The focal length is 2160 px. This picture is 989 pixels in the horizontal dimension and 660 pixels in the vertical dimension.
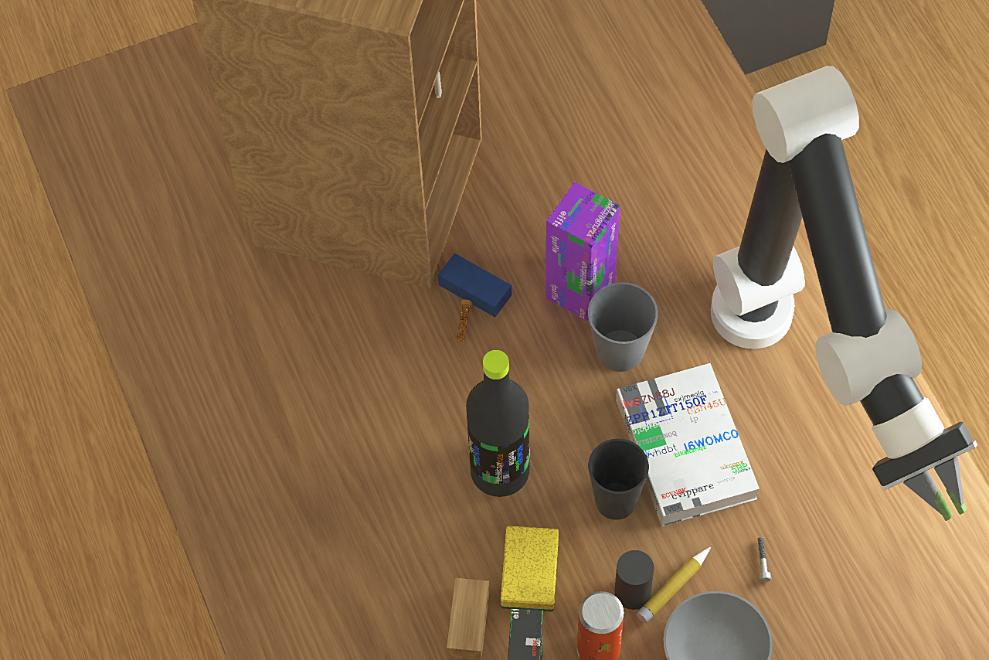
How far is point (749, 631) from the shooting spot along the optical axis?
265.4cm

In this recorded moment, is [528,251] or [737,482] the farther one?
[528,251]

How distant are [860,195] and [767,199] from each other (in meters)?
1.26

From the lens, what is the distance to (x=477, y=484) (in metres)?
2.75

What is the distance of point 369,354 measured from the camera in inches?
112.43

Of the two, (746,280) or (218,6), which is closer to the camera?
(218,6)

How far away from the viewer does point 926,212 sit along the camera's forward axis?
3.74 m

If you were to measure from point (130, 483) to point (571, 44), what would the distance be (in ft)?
3.47

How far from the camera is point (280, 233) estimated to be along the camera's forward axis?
288.4cm

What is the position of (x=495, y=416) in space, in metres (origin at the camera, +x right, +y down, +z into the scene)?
(0.001, 0.103, 2.574)

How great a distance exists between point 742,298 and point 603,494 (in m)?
0.31

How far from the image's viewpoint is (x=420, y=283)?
2.90m

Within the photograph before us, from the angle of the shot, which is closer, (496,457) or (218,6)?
(218,6)

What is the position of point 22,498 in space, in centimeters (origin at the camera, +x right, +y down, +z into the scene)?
(-76.7, 27.3, 351.4)

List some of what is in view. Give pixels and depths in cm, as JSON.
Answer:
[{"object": "box", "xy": [580, 249], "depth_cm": 272.2}, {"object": "block", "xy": [474, 284], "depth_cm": 287.1}]

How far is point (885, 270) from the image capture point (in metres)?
3.69

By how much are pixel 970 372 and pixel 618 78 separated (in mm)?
920

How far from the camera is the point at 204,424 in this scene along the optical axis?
281.1cm
